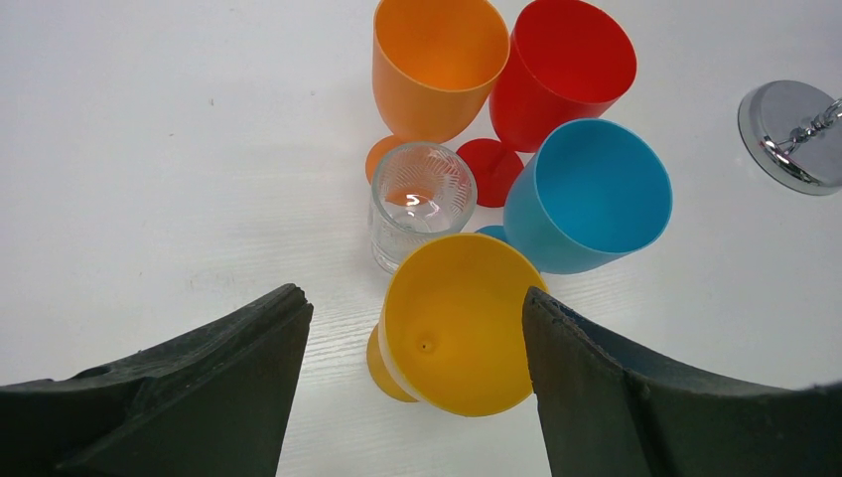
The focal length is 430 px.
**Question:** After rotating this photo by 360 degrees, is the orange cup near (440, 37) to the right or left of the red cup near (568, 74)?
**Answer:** left

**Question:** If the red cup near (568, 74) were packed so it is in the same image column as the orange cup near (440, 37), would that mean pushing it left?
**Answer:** yes

